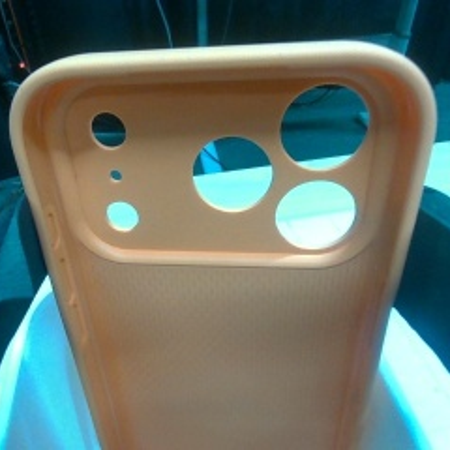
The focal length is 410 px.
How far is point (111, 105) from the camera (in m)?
0.080
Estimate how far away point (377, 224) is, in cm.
8.2
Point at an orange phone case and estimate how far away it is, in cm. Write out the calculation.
Position in the image: (224, 310)
Endpoints: (42, 245), (407, 245)
Span in the image = 407 - 42 = 365 px
Real span ≈ 7.6 cm
Distance from the camera = focal length * real span / span in the image = 410 * 7.6 / 365 = 8.5 cm
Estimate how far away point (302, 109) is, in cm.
199.1
